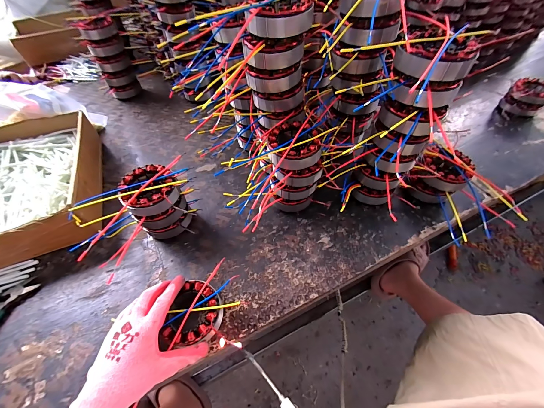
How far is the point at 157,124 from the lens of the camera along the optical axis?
0.651 m

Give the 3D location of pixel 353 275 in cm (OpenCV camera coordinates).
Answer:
(13.4, 11.7, 38.9)

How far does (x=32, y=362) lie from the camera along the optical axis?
0.331 metres

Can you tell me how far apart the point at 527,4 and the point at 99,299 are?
1342mm

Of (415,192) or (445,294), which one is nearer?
(415,192)

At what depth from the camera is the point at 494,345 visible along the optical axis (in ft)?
1.385

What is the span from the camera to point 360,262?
0.402 m

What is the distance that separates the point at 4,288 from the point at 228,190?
1.301 feet

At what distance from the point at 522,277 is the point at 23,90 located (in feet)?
5.111

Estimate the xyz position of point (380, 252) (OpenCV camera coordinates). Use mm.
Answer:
(187, 83, 411)

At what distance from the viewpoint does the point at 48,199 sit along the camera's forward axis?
40.2cm

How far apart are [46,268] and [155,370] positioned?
29.9 cm

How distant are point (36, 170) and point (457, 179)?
0.797m

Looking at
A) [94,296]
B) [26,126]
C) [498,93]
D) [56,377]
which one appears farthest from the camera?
[498,93]

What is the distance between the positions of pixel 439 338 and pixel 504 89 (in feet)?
2.245

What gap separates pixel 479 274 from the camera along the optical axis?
891 mm

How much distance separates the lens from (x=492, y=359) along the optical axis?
40.9cm

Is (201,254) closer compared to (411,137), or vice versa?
(411,137)

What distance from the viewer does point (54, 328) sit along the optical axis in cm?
35.6

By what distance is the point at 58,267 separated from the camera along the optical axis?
1.360 ft

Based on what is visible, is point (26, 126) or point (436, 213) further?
point (26, 126)

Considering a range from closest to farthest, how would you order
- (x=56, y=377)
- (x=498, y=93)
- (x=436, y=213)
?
(x=56, y=377) → (x=436, y=213) → (x=498, y=93)

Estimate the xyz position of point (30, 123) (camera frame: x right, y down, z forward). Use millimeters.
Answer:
(-531, -178, 525)
